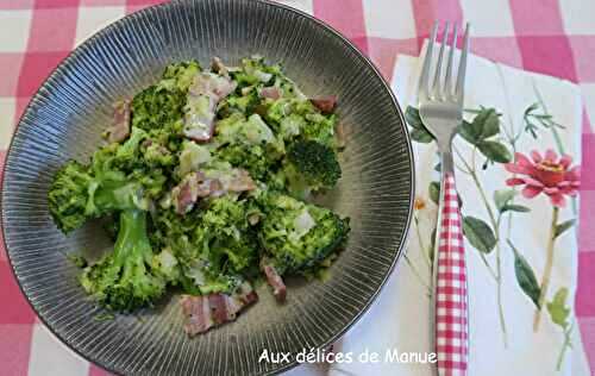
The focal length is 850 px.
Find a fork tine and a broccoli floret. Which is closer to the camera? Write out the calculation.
Fork tine: pixel (427, 64), depth ≈ 50.5 cm
Broccoli floret: pixel (211, 244), depth ≈ 42.8 cm
Comparison: 42.8 < 50.5
Closer to the camera: broccoli floret
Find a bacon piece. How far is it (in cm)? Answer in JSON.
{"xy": [208, 187], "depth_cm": 42.6}
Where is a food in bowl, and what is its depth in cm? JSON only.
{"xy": [207, 192], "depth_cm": 42.6}
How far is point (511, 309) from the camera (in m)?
0.447
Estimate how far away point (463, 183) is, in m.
0.483
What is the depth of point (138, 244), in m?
0.434
